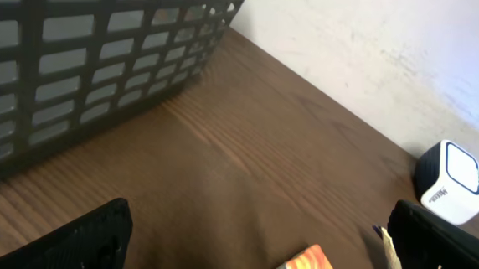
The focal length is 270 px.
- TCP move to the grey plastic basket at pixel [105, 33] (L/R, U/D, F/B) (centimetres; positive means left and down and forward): [9.2, -4.7, 9.7]
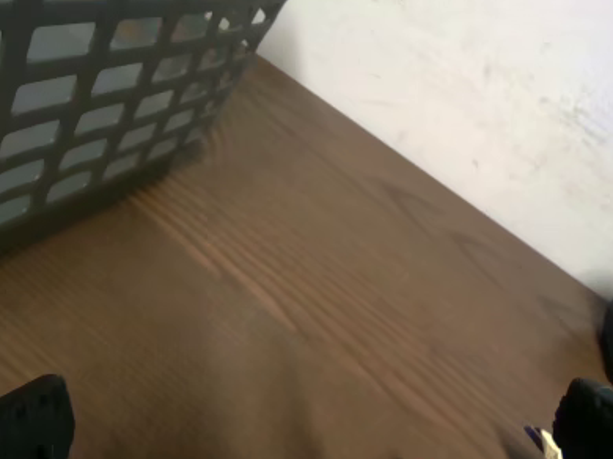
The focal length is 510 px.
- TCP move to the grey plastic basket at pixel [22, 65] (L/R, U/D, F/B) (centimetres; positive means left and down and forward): [9.2, -4.7, 9.7]
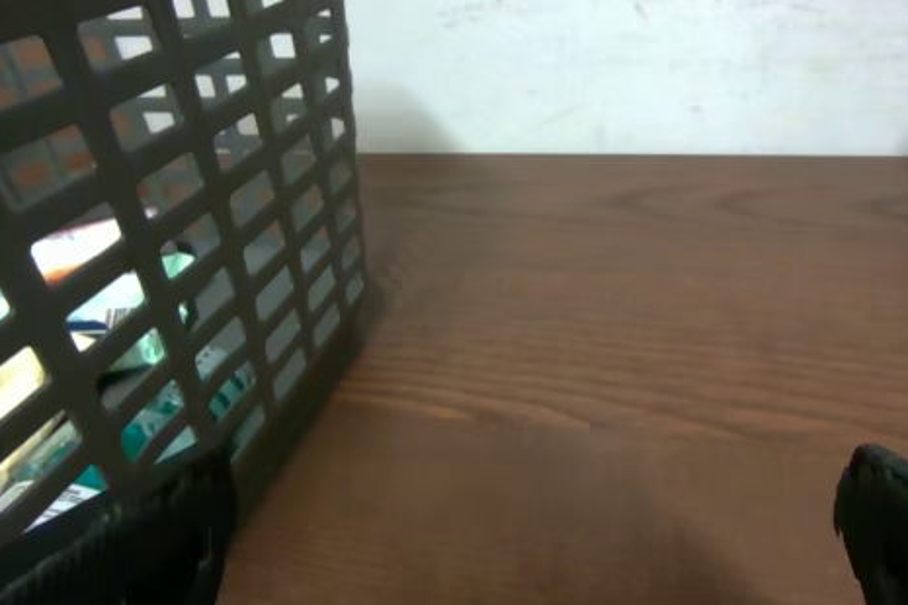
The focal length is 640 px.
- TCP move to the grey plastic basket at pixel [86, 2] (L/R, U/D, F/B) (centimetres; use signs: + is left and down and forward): [11.4, -5.9, 10.3]
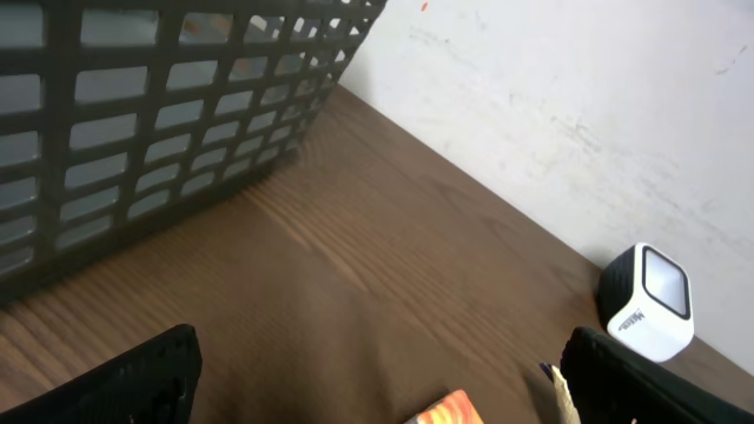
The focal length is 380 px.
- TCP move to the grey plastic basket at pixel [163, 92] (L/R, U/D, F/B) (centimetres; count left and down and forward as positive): [9.2, -4.7, 9.7]
